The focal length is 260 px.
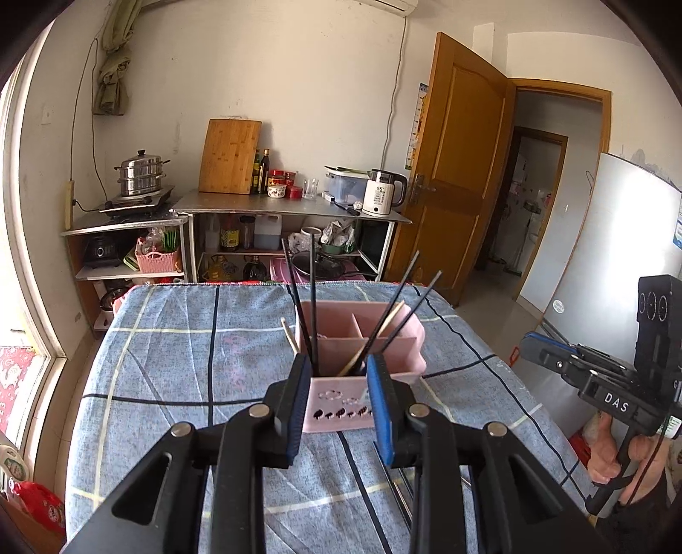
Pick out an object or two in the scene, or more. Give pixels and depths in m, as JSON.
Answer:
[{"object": "pink divided utensil holder", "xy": [375, 341], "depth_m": 0.298}, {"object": "table", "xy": [171, 362], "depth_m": 0.335}, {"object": "wooden door", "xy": [452, 183], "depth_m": 1.409}]

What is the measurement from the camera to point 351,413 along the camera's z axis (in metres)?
0.30

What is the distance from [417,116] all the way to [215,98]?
129.4cm

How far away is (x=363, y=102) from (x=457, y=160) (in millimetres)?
681

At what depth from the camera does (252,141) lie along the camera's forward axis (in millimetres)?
1213

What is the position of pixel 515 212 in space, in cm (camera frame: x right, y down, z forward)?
(248.7, -112.3, 293.0)

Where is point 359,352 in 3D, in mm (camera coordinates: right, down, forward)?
(25, 68, 294)

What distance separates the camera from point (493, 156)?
54.35 inches

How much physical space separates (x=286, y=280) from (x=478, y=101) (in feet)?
5.33

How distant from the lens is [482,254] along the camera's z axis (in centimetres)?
297.3

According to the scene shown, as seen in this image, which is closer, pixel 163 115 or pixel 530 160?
pixel 163 115

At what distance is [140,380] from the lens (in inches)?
11.26

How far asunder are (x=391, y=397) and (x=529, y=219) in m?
4.30

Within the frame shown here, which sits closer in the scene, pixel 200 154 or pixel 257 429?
pixel 257 429

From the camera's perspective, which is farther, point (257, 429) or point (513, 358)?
point (513, 358)

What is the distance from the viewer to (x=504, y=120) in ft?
4.06

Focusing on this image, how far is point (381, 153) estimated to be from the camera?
1.53 meters

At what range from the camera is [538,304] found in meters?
2.24
